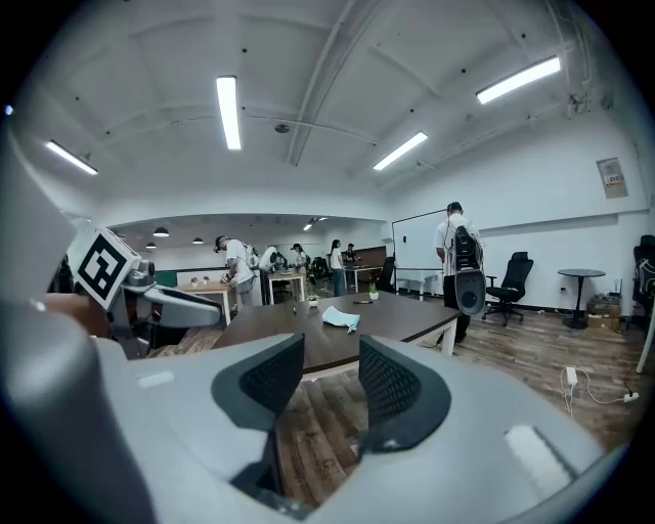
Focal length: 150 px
Of the spot at (339, 324) and the spot at (384, 143), the more remote from the camera is the spot at (384, 143).
The distance from the spot at (295, 125) to the spot at (406, 221) is 2.55 m.
The camera is separated from the spot at (406, 221) by 2.41 m.
